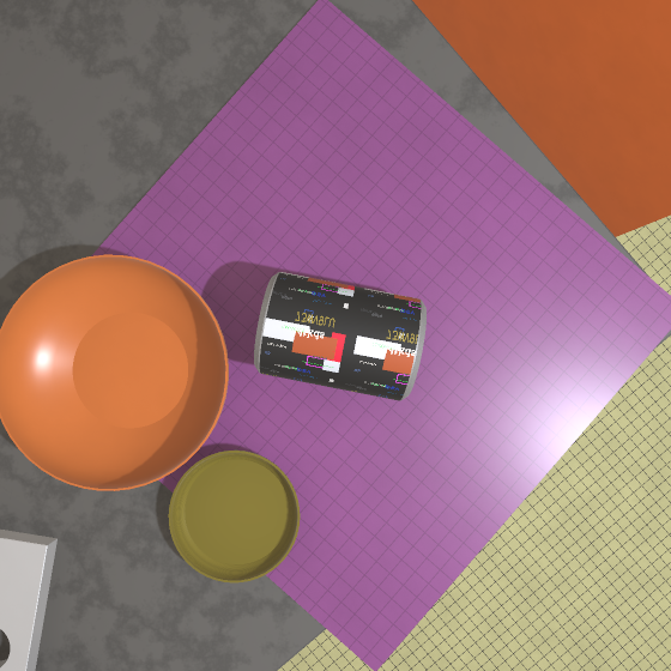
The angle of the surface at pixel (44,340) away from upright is 54°.
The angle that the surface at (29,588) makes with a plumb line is 90°.
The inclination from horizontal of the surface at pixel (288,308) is 17°.
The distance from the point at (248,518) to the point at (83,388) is 162 mm.
